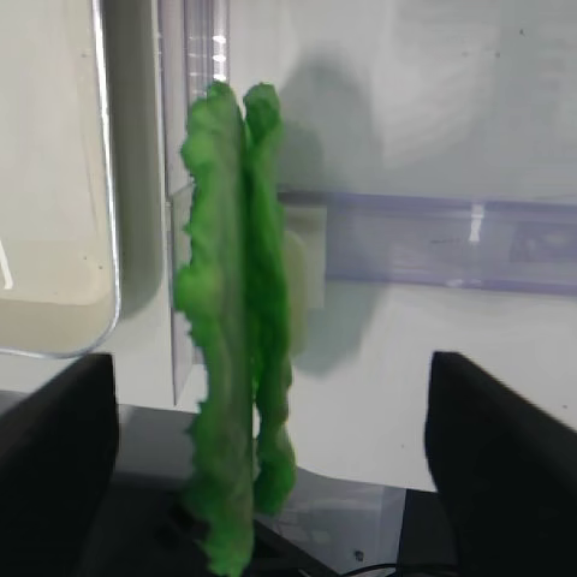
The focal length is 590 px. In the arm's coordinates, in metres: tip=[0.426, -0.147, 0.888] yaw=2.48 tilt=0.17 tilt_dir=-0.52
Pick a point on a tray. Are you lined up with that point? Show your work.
Tray: pixel (0, 231)
Where the gripper would land: (270, 390)
Offset right in the picture: about -0.127 m
Offset up in the picture: about -0.008 m (measured parallel to the ground, though from here the point appears above the landing spot)
Picture right, in the arm's axes = (cos(yaw), sin(yaw)) = (cos(2.48), sin(2.48)) = (-0.789, 0.614)
Picture up, in the arm's axes = (-sin(yaw), cos(yaw)) = (-0.614, -0.789)
Move = offset right * picture right + offset up * picture up = -0.127 * (-0.789, 0.614) + (-0.008) * (-0.614, -0.789) = (0.105, -0.072) m
New position = tip + move = (0.426, -0.147) + (0.105, -0.072) = (0.531, -0.219) m
Distance to move = sqrt(0.105^2 + (-0.072)^2) = 0.127 m
Lined up (within 0.02 m)? 0.127 >= 0.02, so no
